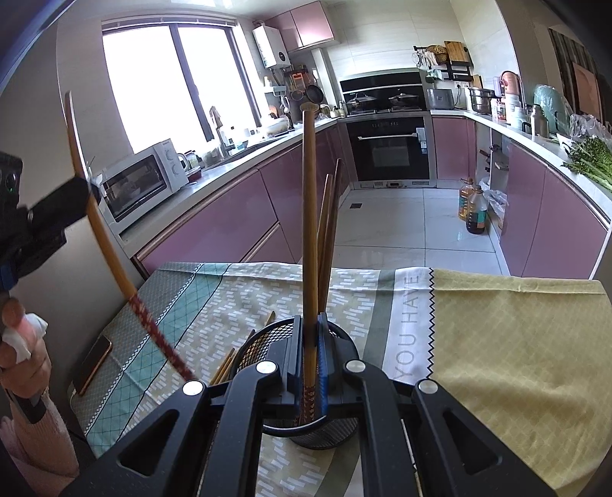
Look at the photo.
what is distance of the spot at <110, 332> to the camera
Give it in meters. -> 0.38
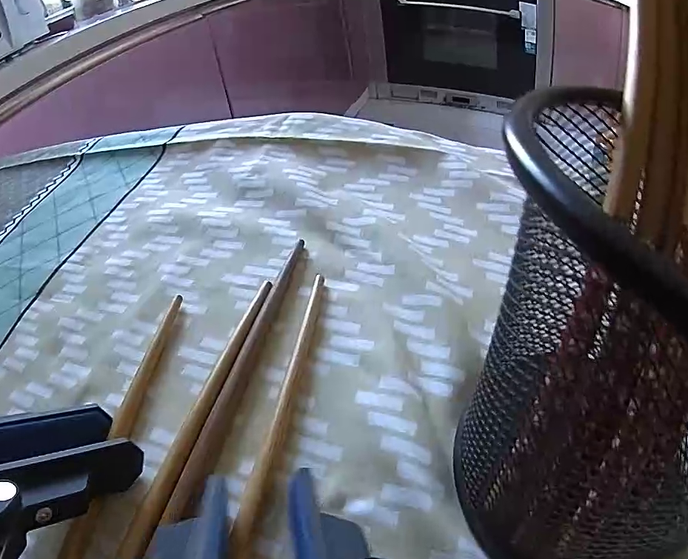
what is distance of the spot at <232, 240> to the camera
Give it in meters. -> 0.21
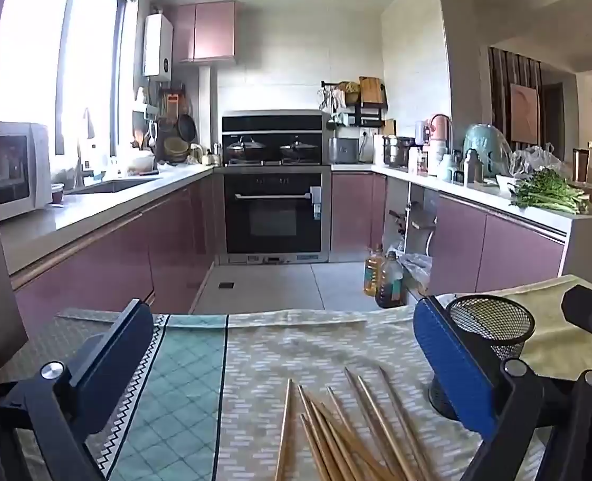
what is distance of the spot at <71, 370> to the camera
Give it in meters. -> 0.07
